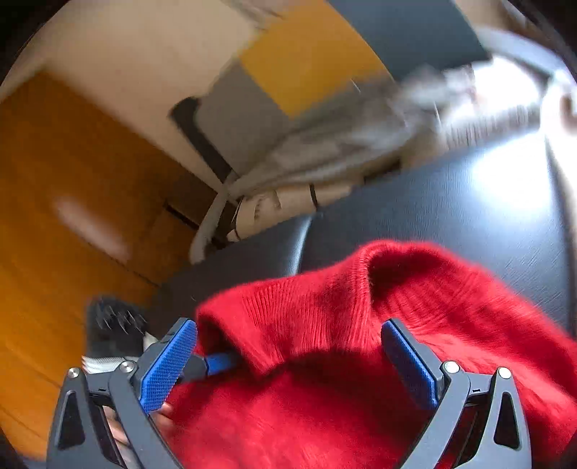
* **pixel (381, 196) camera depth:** 0.226 m.
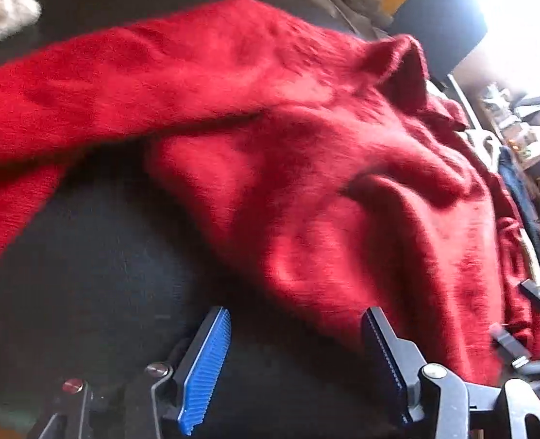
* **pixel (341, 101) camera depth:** 0.230 m.
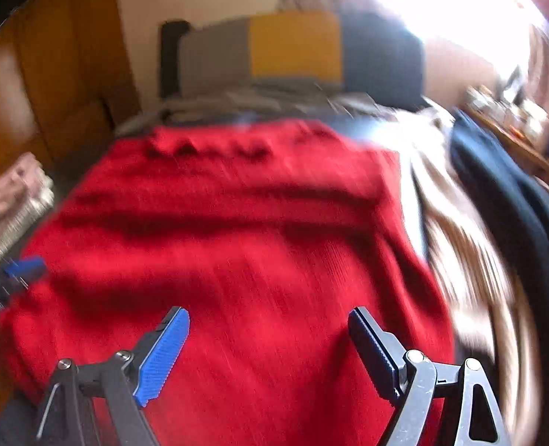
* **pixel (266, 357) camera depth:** 0.108 m.
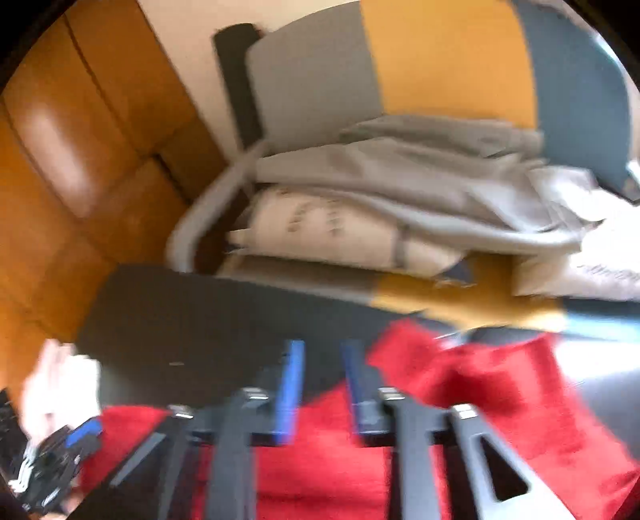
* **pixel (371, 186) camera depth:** 0.419 m.
